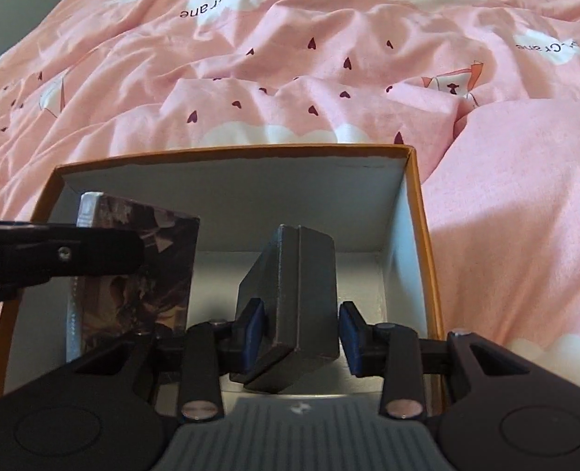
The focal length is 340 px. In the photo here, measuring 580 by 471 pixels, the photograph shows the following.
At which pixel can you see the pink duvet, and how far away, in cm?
(308, 53), 37.2 cm

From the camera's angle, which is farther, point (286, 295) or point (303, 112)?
point (303, 112)

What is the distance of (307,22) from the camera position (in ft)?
1.192

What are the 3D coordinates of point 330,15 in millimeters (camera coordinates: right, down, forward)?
(48, -272, 367)

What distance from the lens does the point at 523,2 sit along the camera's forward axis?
0.489m

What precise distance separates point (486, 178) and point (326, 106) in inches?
6.35

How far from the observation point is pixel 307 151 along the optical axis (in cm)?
17.0

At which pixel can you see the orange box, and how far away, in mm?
[425,238], 138 mm

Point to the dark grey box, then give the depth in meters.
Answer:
(295,285), 0.133 meters

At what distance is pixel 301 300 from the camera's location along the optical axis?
13.0 centimetres

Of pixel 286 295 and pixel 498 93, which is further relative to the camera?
pixel 498 93

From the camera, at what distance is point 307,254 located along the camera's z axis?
141mm

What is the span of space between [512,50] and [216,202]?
0.446m

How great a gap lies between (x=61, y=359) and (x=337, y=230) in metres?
0.209

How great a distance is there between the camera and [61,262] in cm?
9.9

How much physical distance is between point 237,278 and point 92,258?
0.503 feet

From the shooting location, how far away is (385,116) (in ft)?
0.944

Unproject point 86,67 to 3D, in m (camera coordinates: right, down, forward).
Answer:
(-0.293, -0.236, 0.394)

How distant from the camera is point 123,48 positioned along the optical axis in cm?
38.3

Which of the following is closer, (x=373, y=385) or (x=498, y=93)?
(x=373, y=385)

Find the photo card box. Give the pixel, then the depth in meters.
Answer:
[161, 293], 0.155 meters
